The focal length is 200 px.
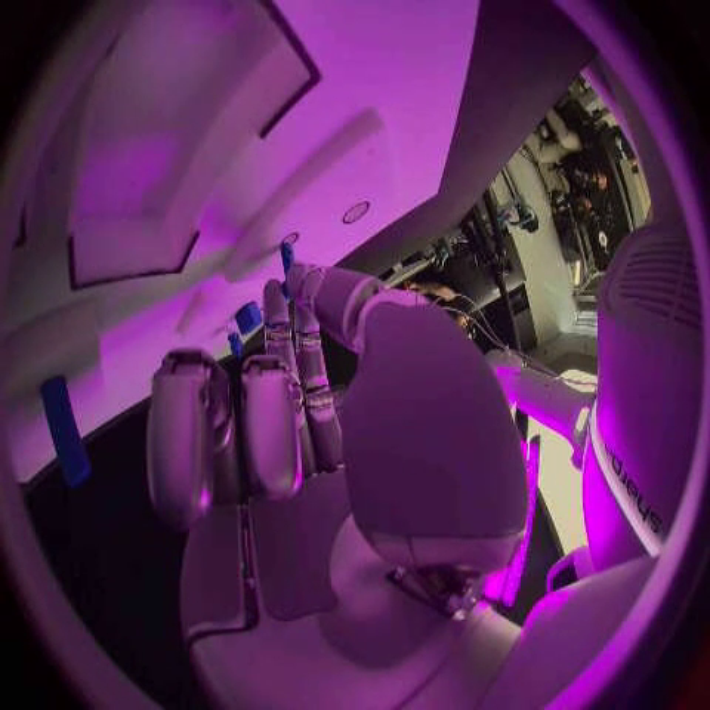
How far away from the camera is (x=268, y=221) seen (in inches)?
3.43

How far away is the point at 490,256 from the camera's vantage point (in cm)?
47.3

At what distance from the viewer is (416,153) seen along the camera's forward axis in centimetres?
10.0

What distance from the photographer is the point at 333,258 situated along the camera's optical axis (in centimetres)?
21.0

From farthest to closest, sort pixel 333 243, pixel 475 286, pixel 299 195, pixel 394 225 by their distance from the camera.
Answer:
pixel 475 286 → pixel 394 225 → pixel 333 243 → pixel 299 195

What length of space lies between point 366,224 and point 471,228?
532 millimetres

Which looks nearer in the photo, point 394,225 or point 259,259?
point 259,259

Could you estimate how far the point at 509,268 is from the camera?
1.588 ft

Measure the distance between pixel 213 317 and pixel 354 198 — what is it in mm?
136

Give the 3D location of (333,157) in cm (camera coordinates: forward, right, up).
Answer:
(7.2, -0.7, 7.0)

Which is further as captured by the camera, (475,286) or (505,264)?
(475,286)

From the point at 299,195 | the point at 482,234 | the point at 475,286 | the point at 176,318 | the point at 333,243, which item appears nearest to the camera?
the point at 299,195

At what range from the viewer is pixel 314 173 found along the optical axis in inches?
2.97

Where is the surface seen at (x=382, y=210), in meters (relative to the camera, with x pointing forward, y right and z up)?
(0.162, 0.030, 0.105)

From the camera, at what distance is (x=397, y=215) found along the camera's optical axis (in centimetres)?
19.5

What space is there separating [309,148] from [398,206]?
136 mm

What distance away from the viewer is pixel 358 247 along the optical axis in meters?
0.235

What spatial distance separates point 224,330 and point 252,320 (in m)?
0.062

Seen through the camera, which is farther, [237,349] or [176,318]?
[237,349]

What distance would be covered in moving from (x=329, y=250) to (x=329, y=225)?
0.051 meters

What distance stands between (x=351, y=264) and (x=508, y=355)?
422 millimetres

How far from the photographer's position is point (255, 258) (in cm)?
10.9

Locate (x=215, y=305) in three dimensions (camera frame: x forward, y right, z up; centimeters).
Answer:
(13.1, -10.3, 3.0)
